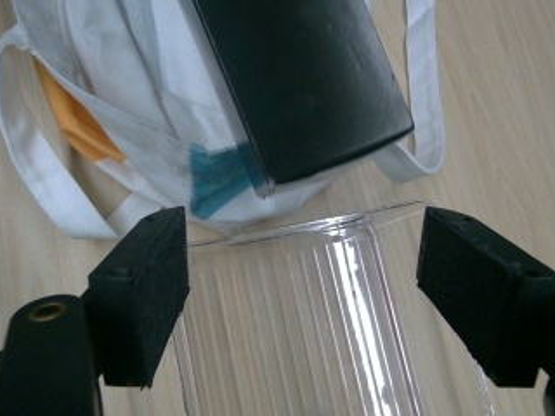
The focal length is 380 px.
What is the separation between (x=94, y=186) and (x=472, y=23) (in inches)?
14.18

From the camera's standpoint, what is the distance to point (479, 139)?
0.328m

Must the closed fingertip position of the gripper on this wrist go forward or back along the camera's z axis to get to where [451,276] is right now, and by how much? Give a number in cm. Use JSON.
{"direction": "back", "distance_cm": 2.6}

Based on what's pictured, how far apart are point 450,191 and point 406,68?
11.3 cm

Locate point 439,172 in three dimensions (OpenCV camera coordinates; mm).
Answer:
(134, -29, 313)

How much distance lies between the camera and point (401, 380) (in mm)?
269

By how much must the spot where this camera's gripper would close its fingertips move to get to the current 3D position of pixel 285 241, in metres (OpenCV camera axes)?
(-0.002, 0.018, 0.160)

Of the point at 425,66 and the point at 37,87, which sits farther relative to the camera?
the point at 425,66

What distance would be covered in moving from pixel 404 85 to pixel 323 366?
0.778 feet

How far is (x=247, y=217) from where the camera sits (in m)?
0.219

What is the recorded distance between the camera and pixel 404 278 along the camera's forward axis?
0.287m

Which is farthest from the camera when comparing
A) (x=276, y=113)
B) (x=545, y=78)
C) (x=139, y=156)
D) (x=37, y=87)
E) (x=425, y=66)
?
(x=545, y=78)

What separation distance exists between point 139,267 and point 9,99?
0.645ft

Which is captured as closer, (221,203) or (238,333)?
(221,203)

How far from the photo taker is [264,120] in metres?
0.108

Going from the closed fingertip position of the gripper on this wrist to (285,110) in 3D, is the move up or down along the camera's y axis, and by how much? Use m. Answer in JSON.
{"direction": "up", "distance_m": 0.035}

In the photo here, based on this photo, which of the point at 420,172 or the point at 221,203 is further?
the point at 420,172

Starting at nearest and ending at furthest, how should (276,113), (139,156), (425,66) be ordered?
(276,113)
(139,156)
(425,66)

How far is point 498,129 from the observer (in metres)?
0.334

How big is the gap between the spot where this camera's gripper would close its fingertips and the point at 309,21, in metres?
0.062

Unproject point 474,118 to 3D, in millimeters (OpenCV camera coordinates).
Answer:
(172, -78, 331)

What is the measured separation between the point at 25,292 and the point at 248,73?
0.702ft

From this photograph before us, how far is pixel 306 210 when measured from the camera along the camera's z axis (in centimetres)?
28.0

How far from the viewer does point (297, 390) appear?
0.253 metres

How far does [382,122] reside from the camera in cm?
11.3

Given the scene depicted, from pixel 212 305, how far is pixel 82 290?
0.083 m

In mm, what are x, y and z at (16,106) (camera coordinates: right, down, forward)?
(-149, -58, 211)
